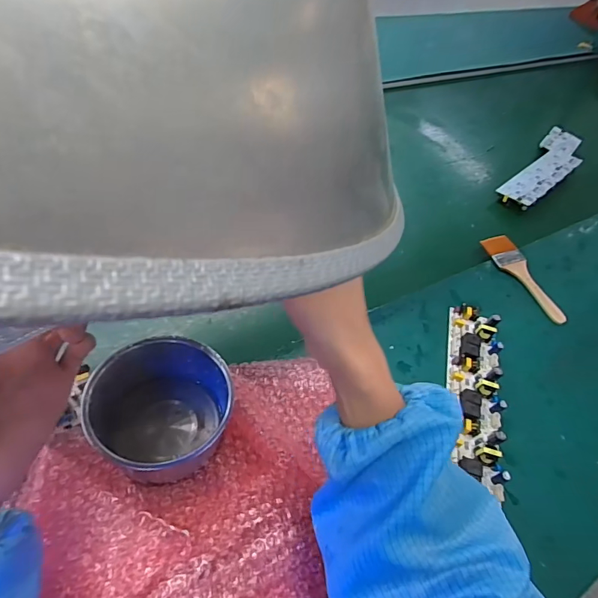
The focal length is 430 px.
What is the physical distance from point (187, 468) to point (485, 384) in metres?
0.333

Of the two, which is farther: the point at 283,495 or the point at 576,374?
the point at 576,374

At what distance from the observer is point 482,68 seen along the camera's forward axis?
1150mm

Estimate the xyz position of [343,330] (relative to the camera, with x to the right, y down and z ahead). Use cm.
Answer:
(2.9, 2.0, 27.4)

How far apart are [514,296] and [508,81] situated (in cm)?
77.0

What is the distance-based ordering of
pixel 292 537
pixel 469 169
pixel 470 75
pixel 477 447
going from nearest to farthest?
1. pixel 292 537
2. pixel 477 447
3. pixel 469 169
4. pixel 470 75

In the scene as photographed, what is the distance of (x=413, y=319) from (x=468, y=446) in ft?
0.533

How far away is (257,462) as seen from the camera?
0.404 metres

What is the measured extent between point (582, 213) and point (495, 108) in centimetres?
40.8

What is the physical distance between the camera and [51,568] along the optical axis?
0.319m

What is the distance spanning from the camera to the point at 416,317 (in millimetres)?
547

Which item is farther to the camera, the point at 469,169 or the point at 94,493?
the point at 469,169

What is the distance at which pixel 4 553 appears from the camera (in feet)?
0.772

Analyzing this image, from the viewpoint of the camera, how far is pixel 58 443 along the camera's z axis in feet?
1.237

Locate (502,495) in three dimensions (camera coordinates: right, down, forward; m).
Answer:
(0.205, 0.198, 0.430)

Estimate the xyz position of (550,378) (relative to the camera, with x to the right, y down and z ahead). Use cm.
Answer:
(31.2, 9.9, 53.0)

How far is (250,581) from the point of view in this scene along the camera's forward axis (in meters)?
0.343

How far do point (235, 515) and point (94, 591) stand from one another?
0.375ft

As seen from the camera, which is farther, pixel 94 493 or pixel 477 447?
pixel 477 447

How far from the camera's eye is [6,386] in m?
0.261

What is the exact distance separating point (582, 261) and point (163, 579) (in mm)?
720

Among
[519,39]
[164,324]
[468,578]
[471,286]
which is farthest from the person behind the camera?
[519,39]

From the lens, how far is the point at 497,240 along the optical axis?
646 millimetres
